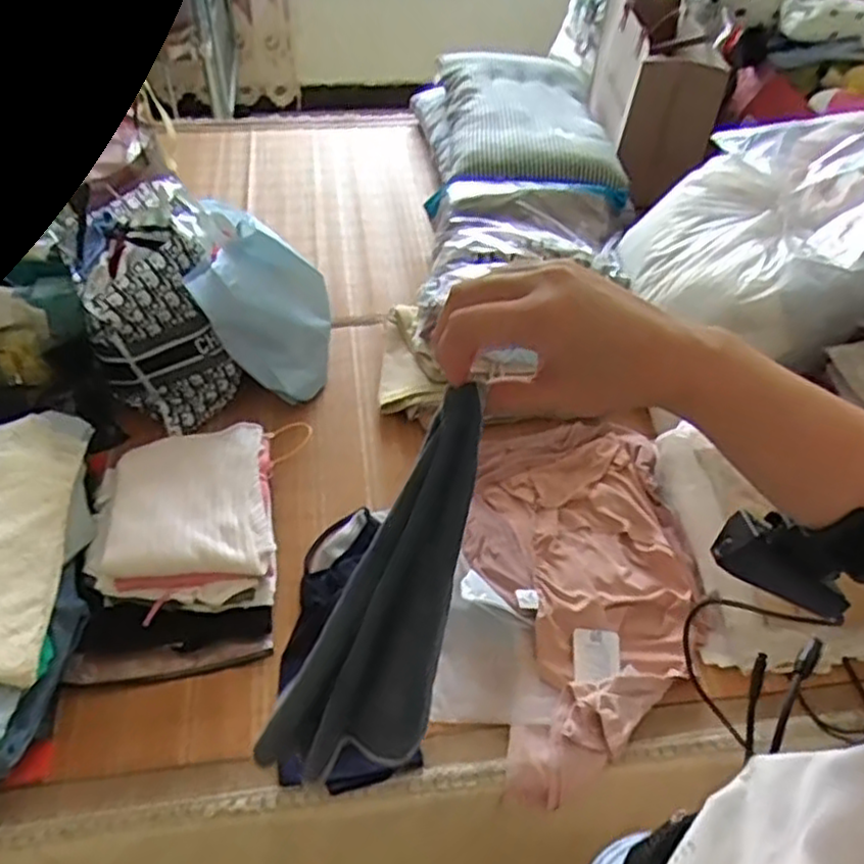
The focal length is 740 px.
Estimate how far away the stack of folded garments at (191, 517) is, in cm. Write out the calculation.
Opposite edges: (88, 548), (276, 548)
Actual span ≈ 28.6 cm
Span in the image = 276 − 88 = 188 px
Distance = focal length × actual span / span in the image = 740 × 28.6 / 188 = 112.6 cm
